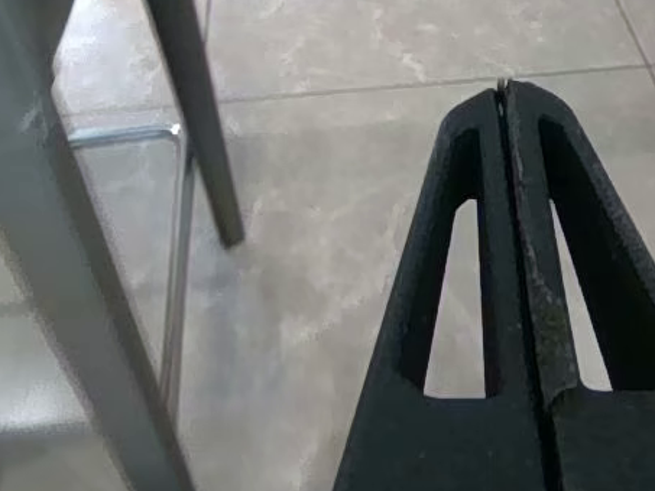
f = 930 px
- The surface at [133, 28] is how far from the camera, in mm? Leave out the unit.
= 1372
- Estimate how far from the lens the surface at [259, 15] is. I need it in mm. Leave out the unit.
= 1378
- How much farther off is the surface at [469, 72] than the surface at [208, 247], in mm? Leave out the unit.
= 168
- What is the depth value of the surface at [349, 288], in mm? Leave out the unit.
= 1023
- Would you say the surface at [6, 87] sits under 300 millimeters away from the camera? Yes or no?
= No.
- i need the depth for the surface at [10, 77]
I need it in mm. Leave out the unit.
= 384
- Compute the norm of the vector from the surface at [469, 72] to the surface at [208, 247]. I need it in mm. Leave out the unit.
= 436
